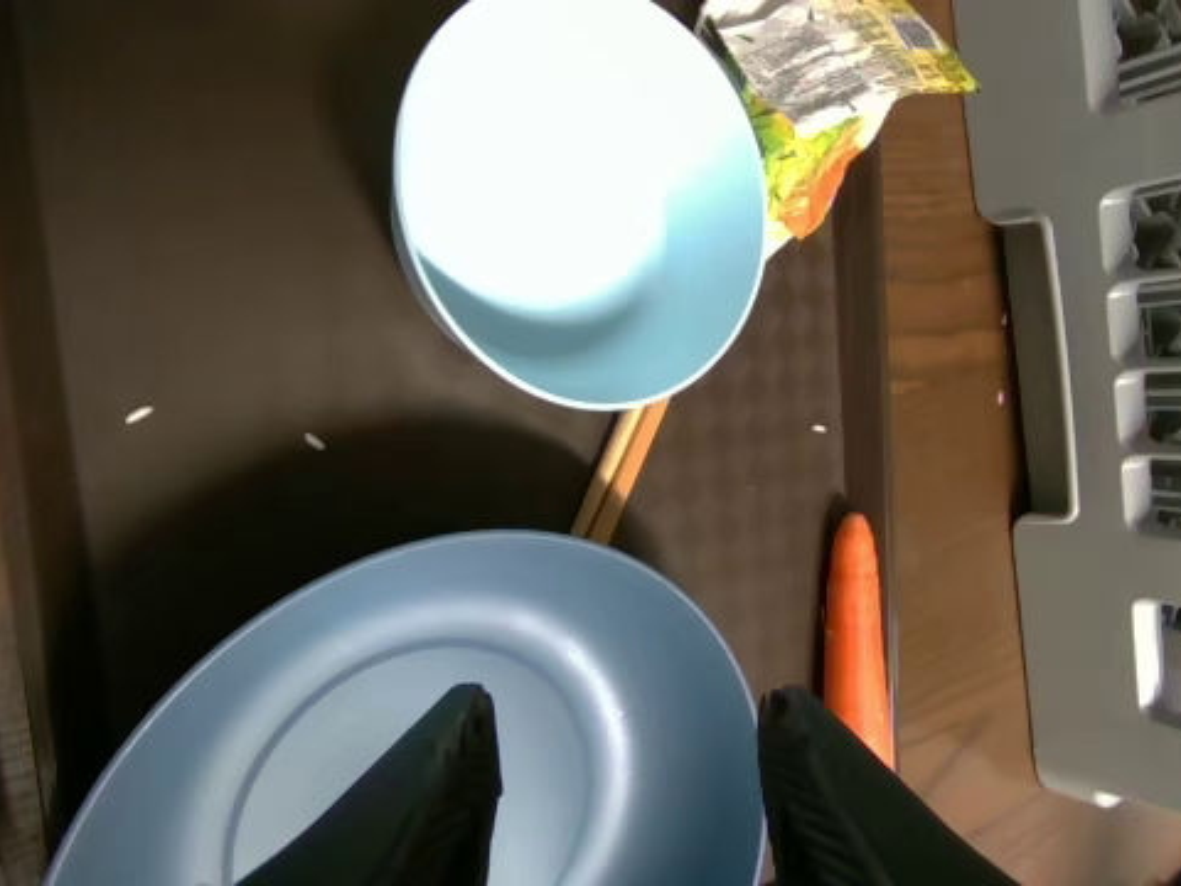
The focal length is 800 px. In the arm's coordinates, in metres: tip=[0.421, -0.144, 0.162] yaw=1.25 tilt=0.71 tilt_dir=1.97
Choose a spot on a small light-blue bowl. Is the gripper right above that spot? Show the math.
Small light-blue bowl: pixel (574, 151)
Where the gripper would land: (359, 569)
Error right in the picture ≈ 0.076 m
Error up in the picture ≈ 0.127 m
Picture right, in the arm's axes = (cos(yaw), sin(yaw)) = (cos(1.25), sin(1.25)) = (0.315, 0.949)
Picture up, in the arm's axes = (-sin(yaw), cos(yaw)) = (-0.949, 0.315)
Move = error right * picture right + error up * picture up = 0.076 * (0.315, 0.949) + 0.127 * (-0.949, 0.315) = (-0.097, 0.112) m
Target = tip + move = (0.421, -0.144) + (-0.097, 0.112) = (0.324, -0.032) m
Length of the move = sqrt((-0.097)^2 + 0.112^2) = 0.148 m
Lined up (within 0.02 m)? 0.148 >= 0.02, so no
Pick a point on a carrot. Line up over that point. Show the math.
Carrot: pixel (854, 611)
Where the gripper would land: (359, 569)
Error right in the picture ≈ 0.207 m
Error up in the picture ≈ -0.039 m
Picture right, in the arm's axes = (cos(yaw), sin(yaw)) = (cos(1.25), sin(1.25)) = (0.315, 0.949)
Picture up, in the arm's axes = (-sin(yaw), cos(yaw)) = (-0.949, 0.315)
Move = error right * picture right + error up * picture up = 0.207 * (0.315, 0.949) + (-0.039) * (-0.949, 0.315) = (0.102, 0.184) m
Target = tip + move = (0.421, -0.144) + (0.102, 0.184) = (0.523, 0.040) m
Length of the move = sqrt(0.102^2 + 0.184^2) = 0.210 m
Lined up already (within 0.02 m)? 0.210 >= 0.02, so no
